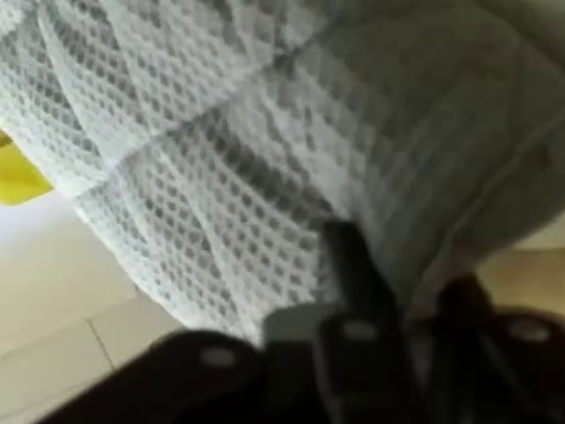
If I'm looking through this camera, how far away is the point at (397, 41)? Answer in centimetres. ~15.9 cm.
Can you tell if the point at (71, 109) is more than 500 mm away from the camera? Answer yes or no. No.
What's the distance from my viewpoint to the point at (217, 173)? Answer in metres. ~0.182 m.
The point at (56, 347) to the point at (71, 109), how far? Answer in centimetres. ~63.1 cm.
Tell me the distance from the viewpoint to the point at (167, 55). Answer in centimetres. ~18.6 cm.
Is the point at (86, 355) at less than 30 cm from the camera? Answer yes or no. No.
